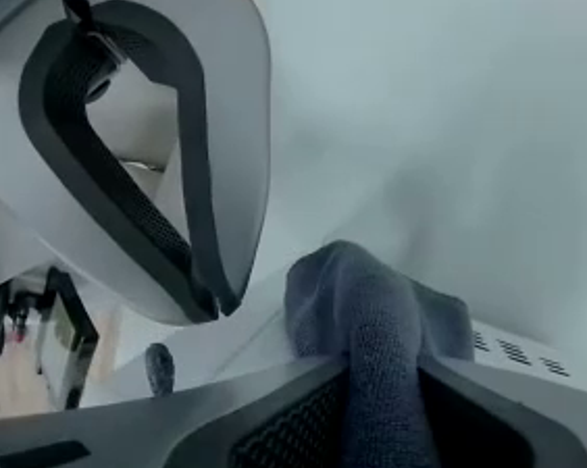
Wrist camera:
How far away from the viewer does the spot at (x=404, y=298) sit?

approximately 11.6 centimeters

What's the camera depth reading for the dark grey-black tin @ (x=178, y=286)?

not in this picture

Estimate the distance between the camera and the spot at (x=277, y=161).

approximately 31.4 centimeters

